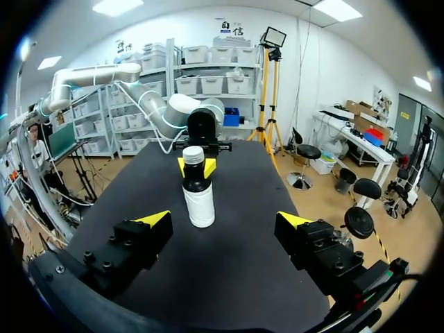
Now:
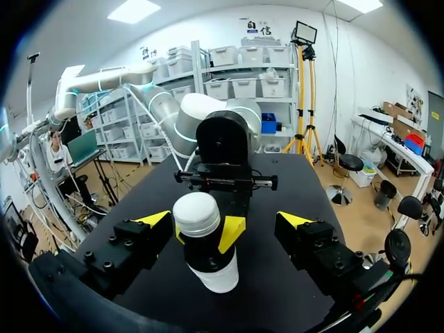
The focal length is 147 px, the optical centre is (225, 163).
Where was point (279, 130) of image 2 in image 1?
[242, 123]
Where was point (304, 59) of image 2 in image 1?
[270, 59]
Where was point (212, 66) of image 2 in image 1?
[184, 63]
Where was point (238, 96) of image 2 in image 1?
[206, 91]
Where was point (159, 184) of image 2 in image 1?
[144, 165]
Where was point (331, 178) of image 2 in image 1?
[292, 166]
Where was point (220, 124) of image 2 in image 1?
[202, 116]
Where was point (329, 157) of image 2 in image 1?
[291, 148]
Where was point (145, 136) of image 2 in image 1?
[116, 129]
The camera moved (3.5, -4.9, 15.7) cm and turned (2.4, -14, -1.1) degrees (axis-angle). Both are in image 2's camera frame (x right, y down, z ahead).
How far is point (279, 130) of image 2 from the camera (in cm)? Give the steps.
In image 1: (242, 123)
Lens distortion: too large to triangulate
Estimated depth ≈ 174.0 cm
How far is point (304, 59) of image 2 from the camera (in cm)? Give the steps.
In image 1: (270, 59)
Lens distortion: too large to triangulate
Estimated depth ≈ 131.4 cm
